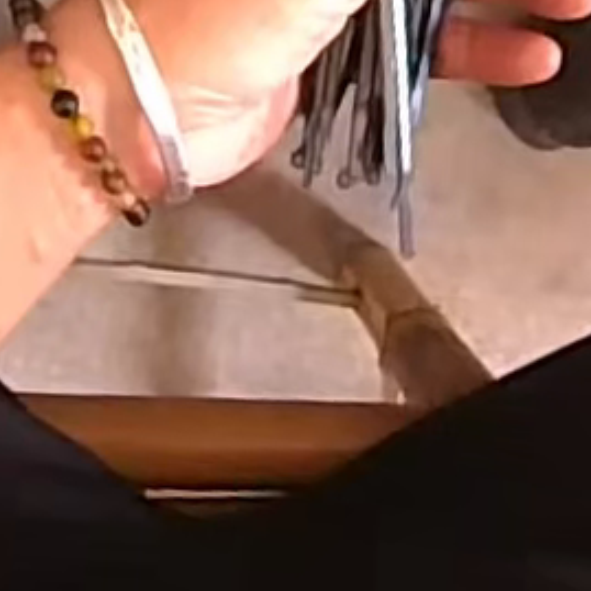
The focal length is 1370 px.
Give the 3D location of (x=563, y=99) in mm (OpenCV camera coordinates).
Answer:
(151, -110, 772)

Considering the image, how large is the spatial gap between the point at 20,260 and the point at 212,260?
473 mm

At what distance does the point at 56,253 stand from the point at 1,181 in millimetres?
27

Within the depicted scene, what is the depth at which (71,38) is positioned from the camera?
0.957 feet

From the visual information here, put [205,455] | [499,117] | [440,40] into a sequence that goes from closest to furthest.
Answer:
[440,40] → [205,455] → [499,117]

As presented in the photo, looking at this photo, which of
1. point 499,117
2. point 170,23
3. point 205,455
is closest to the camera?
point 170,23

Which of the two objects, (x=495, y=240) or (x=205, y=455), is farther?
(x=495, y=240)

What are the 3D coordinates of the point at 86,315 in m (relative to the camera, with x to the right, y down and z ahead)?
(-0.123, 0.012, 0.808)

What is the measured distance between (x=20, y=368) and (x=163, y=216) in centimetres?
12.7

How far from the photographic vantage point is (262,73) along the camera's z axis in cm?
29.6

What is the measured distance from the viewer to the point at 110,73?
0.960 feet

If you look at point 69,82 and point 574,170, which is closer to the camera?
point 69,82

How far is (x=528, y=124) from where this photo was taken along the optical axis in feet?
2.570

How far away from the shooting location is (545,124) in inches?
30.71

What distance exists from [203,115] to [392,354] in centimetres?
37.2

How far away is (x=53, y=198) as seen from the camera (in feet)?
1.010

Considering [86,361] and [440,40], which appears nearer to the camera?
[440,40]

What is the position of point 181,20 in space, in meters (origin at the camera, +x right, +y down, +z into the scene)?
(-0.024, -0.058, 0.286)

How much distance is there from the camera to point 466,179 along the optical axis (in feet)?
2.685

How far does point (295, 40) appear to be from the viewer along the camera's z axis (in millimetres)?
295

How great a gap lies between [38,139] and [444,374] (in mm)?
328

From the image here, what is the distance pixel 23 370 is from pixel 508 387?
38.6cm

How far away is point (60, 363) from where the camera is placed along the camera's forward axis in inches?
31.95
